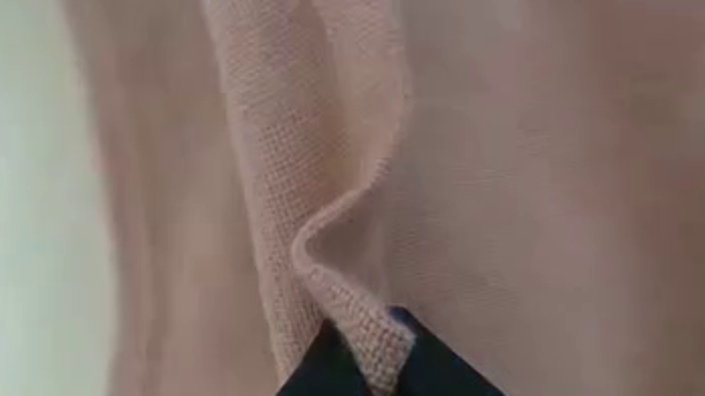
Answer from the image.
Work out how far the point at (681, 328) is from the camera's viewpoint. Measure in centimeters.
15.8
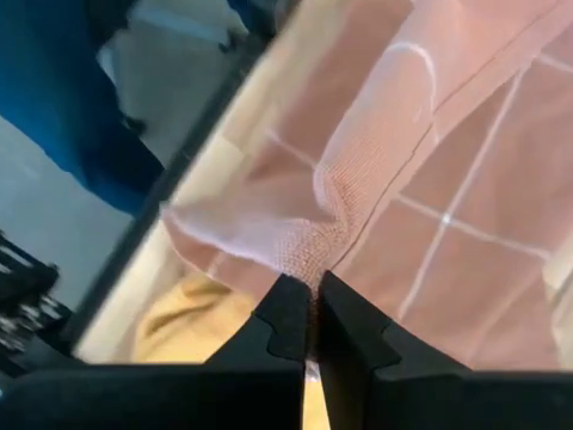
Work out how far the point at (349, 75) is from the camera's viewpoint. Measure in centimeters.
36.3
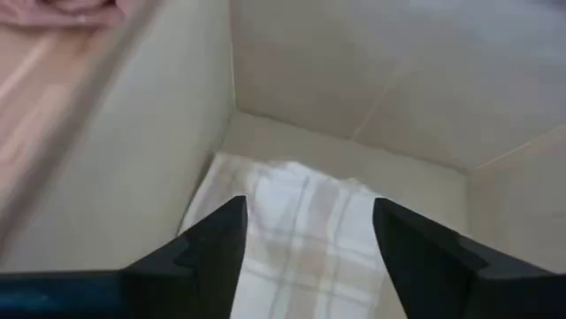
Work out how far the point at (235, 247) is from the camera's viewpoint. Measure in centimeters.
8.8
